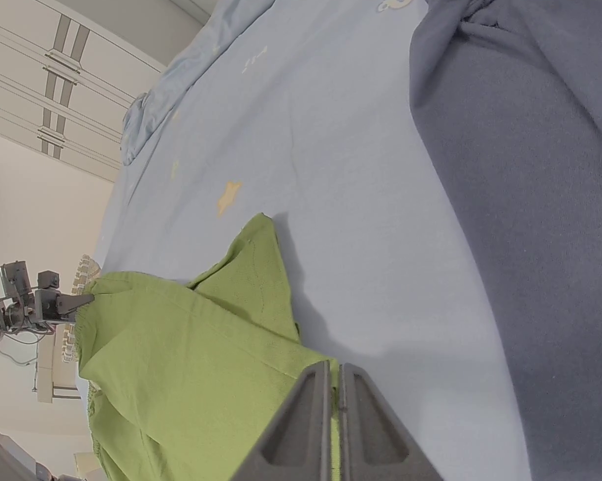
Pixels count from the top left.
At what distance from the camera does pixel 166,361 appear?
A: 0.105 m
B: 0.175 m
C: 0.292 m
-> B
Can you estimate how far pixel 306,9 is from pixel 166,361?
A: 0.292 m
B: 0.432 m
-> B
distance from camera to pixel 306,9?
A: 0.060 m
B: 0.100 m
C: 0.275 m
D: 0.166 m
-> C
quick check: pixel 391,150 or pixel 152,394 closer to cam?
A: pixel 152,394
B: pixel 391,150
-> B
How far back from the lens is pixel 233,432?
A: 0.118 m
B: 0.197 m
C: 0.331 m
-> A
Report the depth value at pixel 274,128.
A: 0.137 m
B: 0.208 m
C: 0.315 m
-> B
